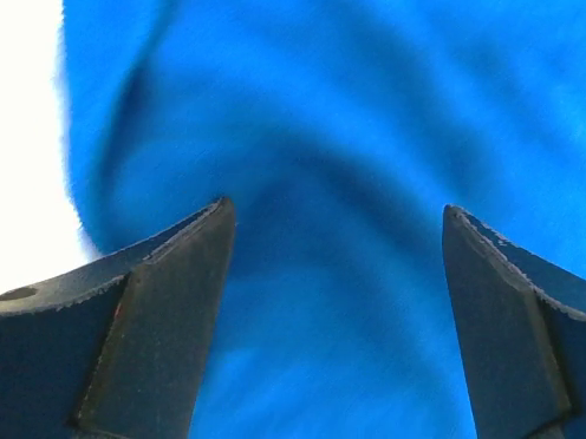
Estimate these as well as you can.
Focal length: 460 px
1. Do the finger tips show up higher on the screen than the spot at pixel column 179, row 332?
yes
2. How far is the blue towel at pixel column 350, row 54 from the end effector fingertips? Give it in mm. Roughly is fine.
55 millimetres
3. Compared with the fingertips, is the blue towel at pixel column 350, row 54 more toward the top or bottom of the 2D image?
top
